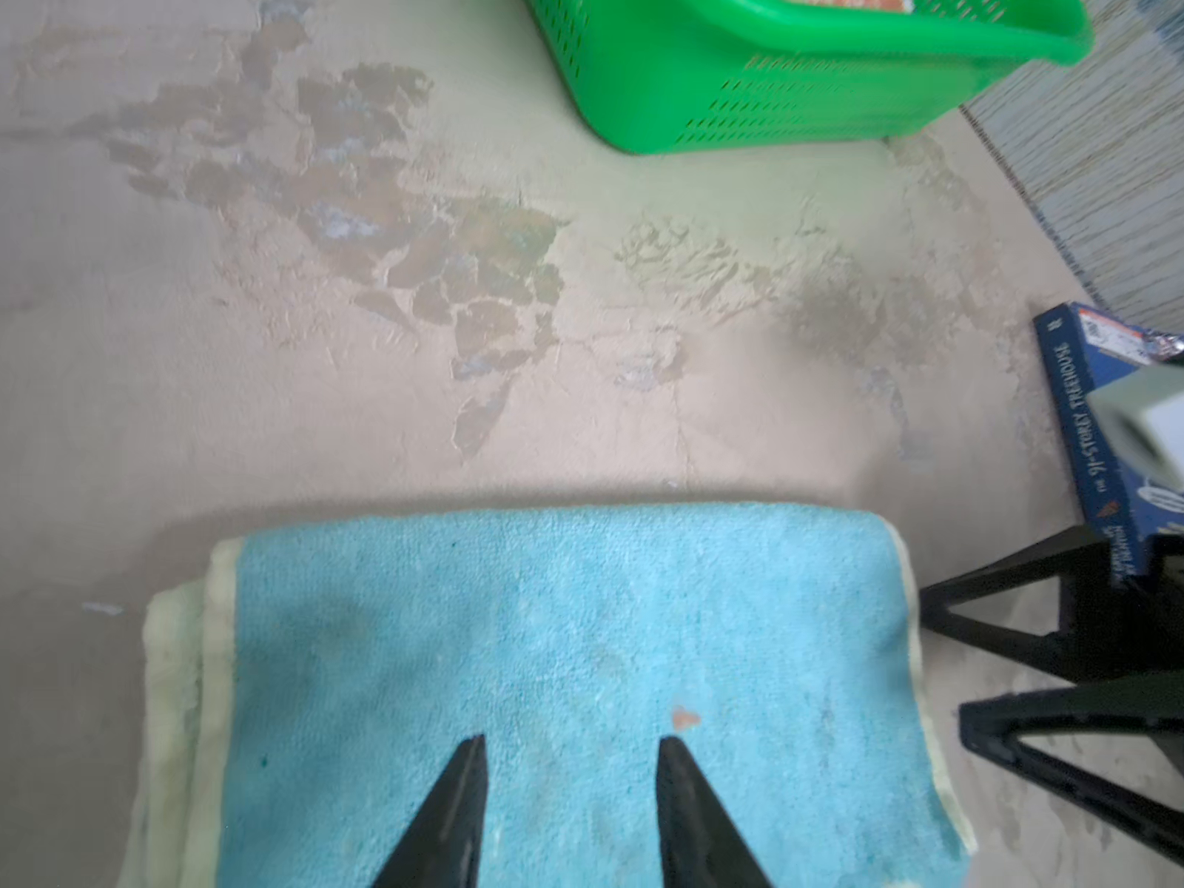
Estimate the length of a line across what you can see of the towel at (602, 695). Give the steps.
Physical span ~ 27.0 cm
Edges: (146, 695), (922, 695)
Span in the image = 922 - 146 = 776 px
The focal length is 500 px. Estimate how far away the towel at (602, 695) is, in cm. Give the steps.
Depth = focal length * physical span / span in the image = 500 * 27.0 / 776 = 17.4 cm
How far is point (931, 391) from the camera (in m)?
0.303
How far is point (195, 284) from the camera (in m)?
0.169
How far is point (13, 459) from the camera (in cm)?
13.8
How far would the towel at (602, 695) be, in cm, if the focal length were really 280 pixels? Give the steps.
Depth = focal length * physical span / span in the image = 280 * 27.0 / 776 = 9.7 cm
